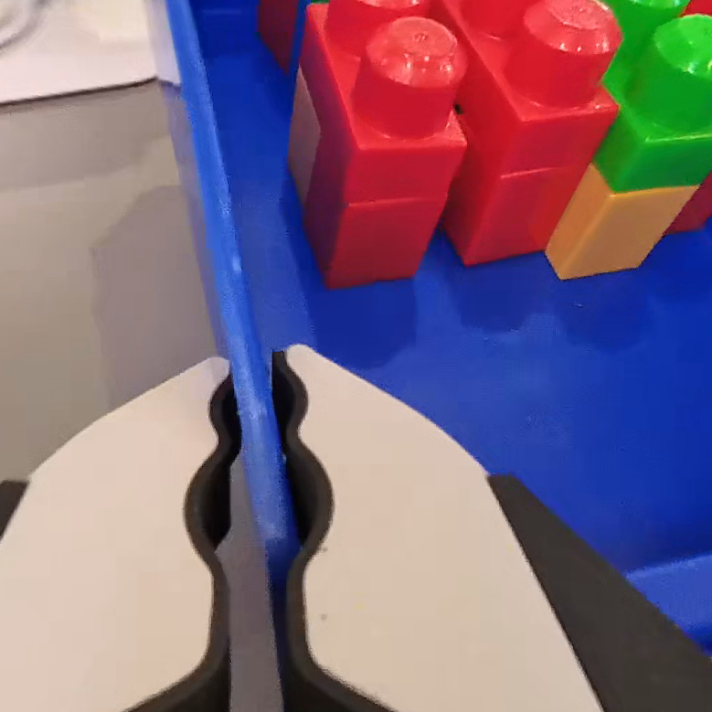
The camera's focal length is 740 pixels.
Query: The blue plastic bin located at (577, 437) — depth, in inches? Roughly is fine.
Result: Looks like 9in.
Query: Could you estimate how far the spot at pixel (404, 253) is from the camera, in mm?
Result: Roughly 236mm from the viewpoint.
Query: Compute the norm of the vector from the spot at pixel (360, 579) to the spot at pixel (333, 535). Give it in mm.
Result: Approximately 7mm.
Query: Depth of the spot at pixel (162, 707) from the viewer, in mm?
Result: Estimated at 63mm.
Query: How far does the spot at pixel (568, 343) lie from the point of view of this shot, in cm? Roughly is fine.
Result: Depth: 25cm.
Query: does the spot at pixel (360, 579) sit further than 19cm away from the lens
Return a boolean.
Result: False
